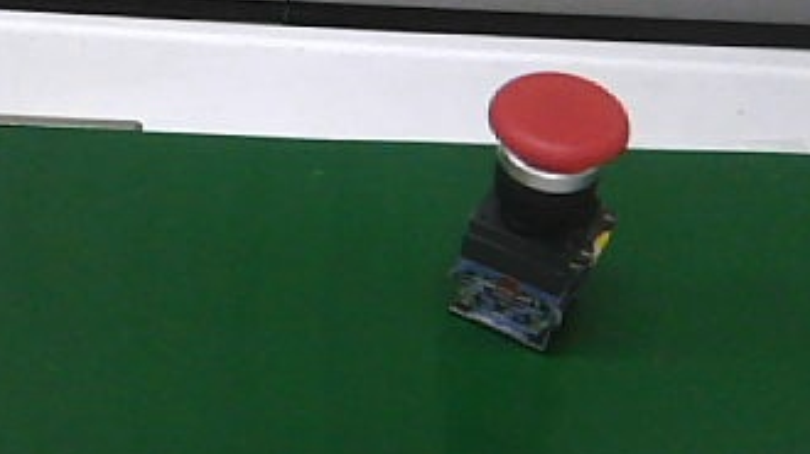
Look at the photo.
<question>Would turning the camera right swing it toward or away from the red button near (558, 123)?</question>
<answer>Toward.</answer>
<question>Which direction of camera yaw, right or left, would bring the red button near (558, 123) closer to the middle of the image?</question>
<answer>Right.</answer>
